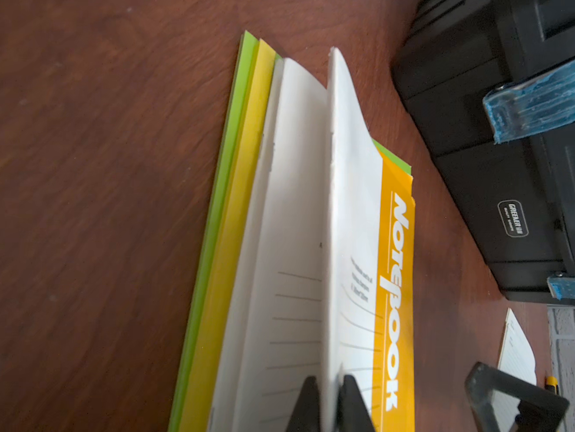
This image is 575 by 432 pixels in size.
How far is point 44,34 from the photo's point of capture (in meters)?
0.112

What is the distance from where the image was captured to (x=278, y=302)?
12.0cm

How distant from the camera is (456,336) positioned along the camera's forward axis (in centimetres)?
27.4

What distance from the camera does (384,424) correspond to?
155mm

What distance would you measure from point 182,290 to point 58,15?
9.9 centimetres

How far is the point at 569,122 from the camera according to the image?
0.637ft

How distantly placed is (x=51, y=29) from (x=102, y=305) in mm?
89

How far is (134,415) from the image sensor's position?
10.7 centimetres

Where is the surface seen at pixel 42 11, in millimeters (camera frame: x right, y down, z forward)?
(-80, -64, 113)

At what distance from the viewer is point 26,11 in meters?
0.110

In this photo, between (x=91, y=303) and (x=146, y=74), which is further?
(x=146, y=74)

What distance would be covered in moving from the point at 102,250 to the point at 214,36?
0.347 ft

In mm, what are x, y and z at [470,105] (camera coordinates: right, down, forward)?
(159, -90, 232)

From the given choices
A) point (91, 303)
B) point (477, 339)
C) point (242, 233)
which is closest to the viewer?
point (91, 303)

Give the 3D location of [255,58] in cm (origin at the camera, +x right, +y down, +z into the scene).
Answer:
(-1.5, -7.4, 15.2)

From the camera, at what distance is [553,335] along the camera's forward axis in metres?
0.669

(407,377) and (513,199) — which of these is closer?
(407,377)

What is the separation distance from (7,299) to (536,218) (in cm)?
38.9

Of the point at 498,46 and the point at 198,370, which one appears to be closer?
the point at 198,370

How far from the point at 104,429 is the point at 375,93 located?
0.818 ft

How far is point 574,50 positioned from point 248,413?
27.4 cm

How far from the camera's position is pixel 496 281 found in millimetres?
390

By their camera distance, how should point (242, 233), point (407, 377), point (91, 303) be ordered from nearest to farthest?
point (91, 303) < point (242, 233) < point (407, 377)
